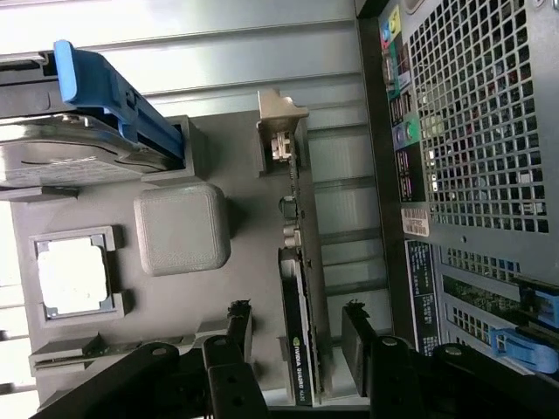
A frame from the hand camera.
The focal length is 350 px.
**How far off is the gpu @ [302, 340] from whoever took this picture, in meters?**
approximately 0.181 m

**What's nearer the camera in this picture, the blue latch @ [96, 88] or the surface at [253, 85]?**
the blue latch @ [96, 88]

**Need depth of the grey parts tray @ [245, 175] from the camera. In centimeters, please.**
approximately 25.4 cm

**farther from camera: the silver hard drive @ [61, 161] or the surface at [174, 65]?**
the surface at [174, 65]

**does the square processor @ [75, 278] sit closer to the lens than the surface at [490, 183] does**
no

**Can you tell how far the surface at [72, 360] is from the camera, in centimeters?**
approximately 22.3 cm

